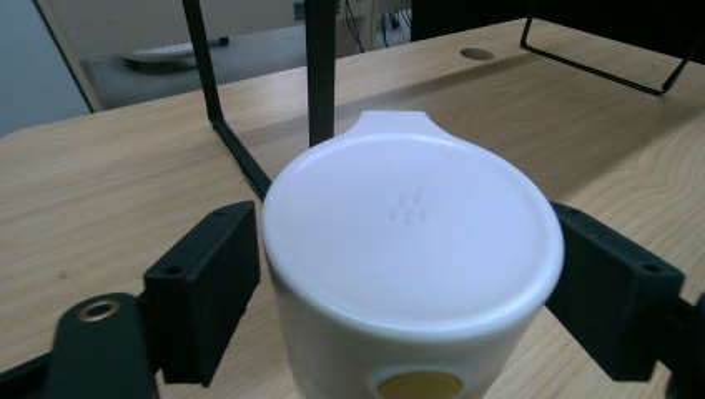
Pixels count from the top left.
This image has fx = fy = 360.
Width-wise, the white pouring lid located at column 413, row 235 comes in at 6 centimeters.
